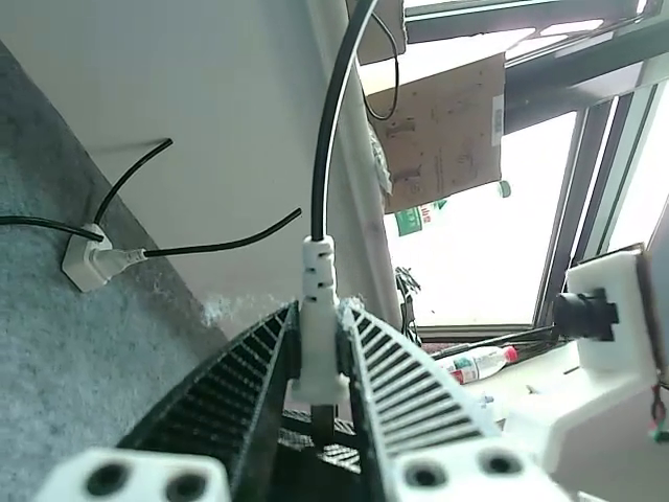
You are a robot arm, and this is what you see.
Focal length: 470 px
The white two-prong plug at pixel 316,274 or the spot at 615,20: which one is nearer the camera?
white two-prong plug at pixel 316,274
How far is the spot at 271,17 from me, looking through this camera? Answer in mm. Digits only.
405
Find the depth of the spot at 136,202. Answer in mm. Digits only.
491
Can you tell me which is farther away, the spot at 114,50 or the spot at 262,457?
spot at 114,50
